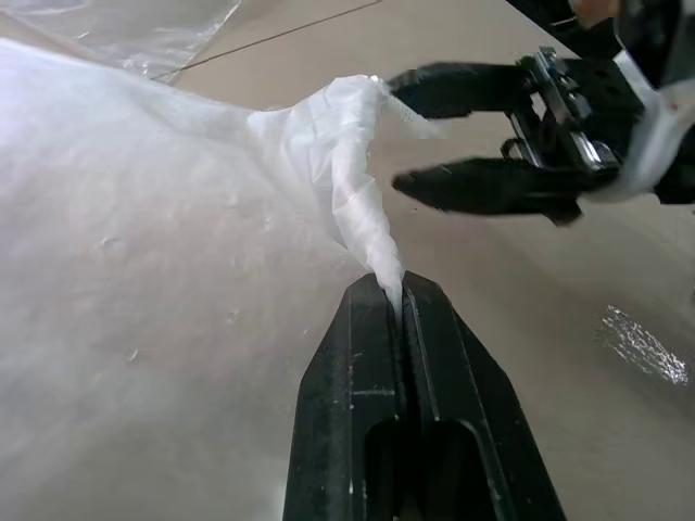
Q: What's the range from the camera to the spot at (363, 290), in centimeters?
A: About 8.2 cm.
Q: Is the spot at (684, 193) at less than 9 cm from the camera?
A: no
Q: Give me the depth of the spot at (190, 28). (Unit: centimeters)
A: That's 27.2 cm.
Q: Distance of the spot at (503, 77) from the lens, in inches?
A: Its depth is about 7.7 in.
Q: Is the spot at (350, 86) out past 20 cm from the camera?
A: no
